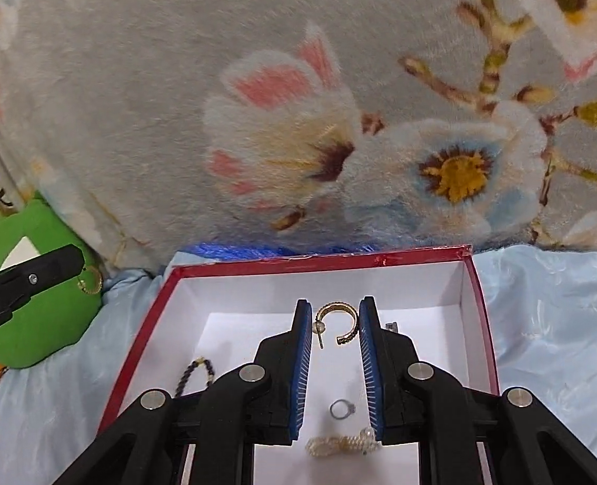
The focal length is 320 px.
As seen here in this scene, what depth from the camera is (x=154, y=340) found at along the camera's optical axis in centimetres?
32.4

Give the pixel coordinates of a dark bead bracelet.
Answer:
(197,371)

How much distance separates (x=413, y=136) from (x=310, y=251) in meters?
0.21

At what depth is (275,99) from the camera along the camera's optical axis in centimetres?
26.1

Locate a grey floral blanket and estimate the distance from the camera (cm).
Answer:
(335, 60), 22.4 cm

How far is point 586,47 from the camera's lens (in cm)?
14.1

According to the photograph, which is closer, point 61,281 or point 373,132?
point 61,281

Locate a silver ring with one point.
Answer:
(342,409)

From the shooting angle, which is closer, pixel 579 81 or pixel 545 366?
pixel 579 81

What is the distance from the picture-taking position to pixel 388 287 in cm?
31.3

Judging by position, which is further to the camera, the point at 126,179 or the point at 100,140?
the point at 126,179

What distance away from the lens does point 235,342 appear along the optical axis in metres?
0.38

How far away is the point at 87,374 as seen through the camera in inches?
15.19

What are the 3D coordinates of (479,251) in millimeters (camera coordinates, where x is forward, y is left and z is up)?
(336, -208, -13)

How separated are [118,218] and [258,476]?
0.40 meters

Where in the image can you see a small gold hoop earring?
(89,283)

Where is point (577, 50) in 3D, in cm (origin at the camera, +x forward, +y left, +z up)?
(14.7, -20.9, 14.8)

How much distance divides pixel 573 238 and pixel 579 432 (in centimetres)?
22.6

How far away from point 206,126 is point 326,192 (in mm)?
142

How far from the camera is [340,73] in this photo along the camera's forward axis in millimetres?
231

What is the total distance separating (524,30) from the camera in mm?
155
